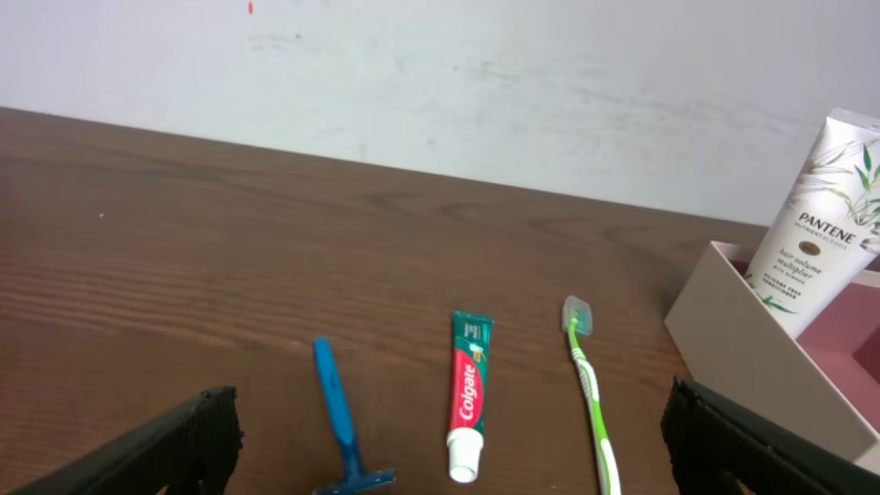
Which half of the photo should I crop off to keep the toothbrush handle @ [587, 385], right or left?
A. right B. left
Answer: B.
Setting something down next to the blue plastic razor @ [332, 385] but not between the toothbrush handle @ [587, 385] and the blue plastic razor @ [332, 385], which side of the blue plastic razor @ [332, 385] should it go, left or right?
A. right B. left
Answer: B.
